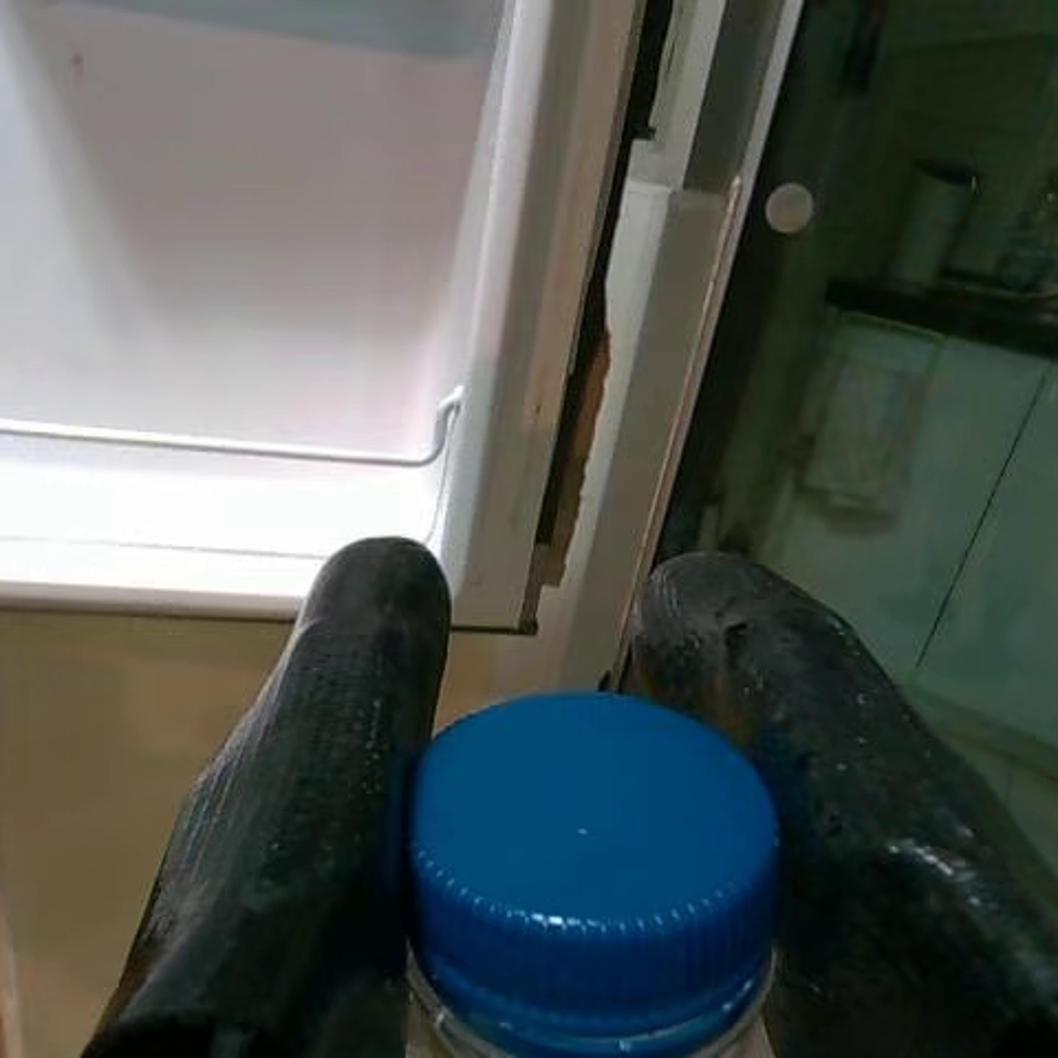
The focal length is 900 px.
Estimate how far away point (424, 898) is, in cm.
6.3
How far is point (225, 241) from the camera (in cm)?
30.1
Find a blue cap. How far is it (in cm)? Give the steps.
Location: (596, 836)
Opposite edges: (415, 875), (774, 875)
Size in pixels = 774 - 415 = 359 px
Actual size ≈ 2.5 cm
Distance from the camera = focal length × actual size / size in pixels = 900 × 2.5 / 359 = 6.3 cm
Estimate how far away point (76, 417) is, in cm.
31.8
